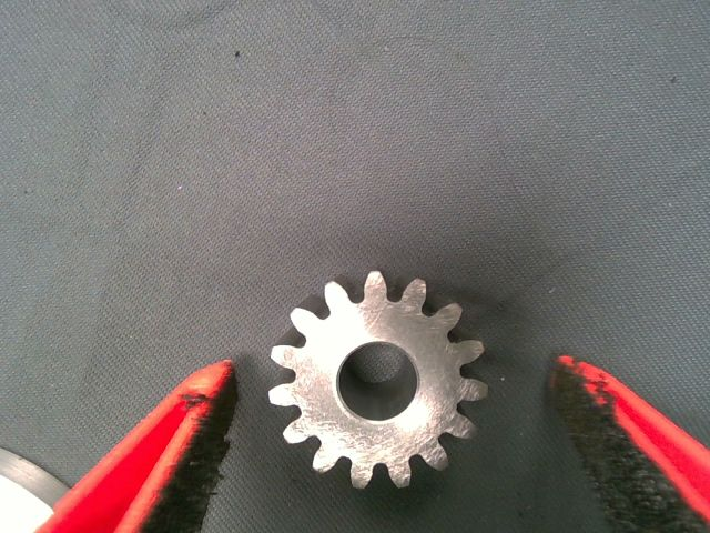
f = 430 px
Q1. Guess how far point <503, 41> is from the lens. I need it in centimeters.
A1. 10.5cm

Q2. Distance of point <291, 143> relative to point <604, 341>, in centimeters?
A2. 9.3cm

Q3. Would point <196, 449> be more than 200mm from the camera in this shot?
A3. no

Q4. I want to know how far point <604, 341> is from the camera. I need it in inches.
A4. 4.2in

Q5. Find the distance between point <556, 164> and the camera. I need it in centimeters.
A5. 10.6cm

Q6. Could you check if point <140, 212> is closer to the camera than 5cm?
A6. no

